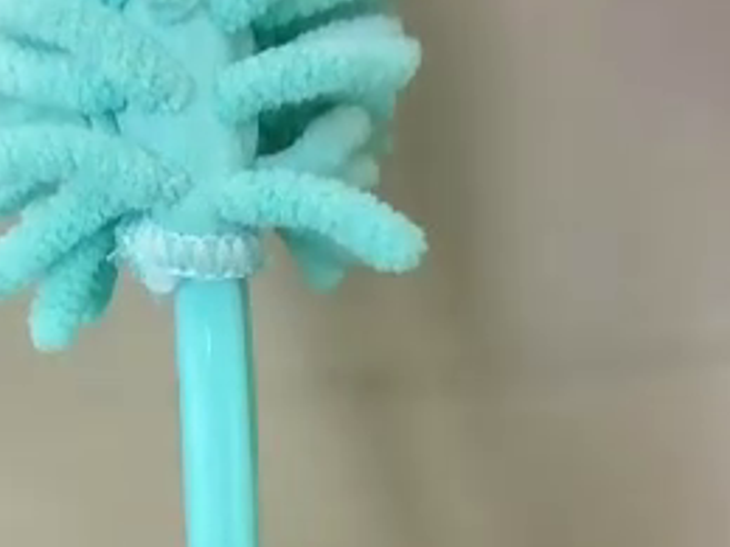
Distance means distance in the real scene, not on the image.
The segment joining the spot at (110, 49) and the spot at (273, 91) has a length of 0.02 m.
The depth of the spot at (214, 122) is 0.12 m.
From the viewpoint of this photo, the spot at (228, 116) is 0.12 m away.
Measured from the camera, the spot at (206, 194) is 0.12 m away.
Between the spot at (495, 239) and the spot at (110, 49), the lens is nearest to the spot at (110, 49).
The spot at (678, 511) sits 0.33 m from the camera.
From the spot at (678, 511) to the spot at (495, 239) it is 0.11 m.
